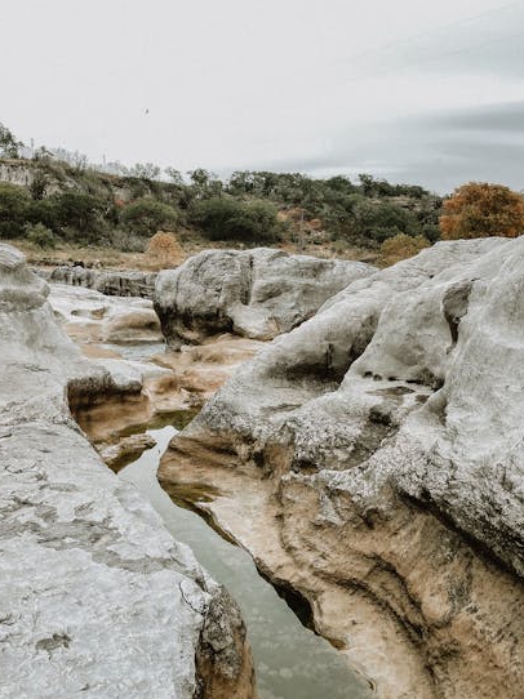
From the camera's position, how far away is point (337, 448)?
6460mm

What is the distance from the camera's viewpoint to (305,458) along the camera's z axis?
6638 mm

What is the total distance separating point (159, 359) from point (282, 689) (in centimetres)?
1218

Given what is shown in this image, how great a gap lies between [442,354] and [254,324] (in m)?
9.72

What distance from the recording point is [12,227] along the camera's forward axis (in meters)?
42.6

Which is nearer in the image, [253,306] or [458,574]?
[458,574]

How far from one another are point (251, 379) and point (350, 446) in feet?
8.82

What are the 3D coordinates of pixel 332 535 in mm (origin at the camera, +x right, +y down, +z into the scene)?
(664, 1762, 5763)

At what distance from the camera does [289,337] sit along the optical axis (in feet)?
30.4

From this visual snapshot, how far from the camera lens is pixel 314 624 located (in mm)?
5190

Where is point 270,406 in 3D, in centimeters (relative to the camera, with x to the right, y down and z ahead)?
(11, 78, 817)

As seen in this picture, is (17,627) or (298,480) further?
(298,480)

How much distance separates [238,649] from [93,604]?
1.00m

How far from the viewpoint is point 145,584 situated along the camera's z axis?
3.39 metres

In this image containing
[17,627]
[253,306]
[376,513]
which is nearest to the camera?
[17,627]

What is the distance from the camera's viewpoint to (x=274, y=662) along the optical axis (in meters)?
4.73

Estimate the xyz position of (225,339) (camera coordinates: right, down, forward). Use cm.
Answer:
(-102, -28, 1650)

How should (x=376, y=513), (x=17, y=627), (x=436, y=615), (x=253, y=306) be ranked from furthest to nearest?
(x=253, y=306) > (x=376, y=513) > (x=436, y=615) > (x=17, y=627)

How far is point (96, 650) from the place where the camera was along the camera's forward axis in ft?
9.41

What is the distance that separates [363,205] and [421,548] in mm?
59326

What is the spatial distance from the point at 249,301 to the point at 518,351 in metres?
12.8

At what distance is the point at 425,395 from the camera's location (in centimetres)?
675

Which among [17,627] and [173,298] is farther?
[173,298]
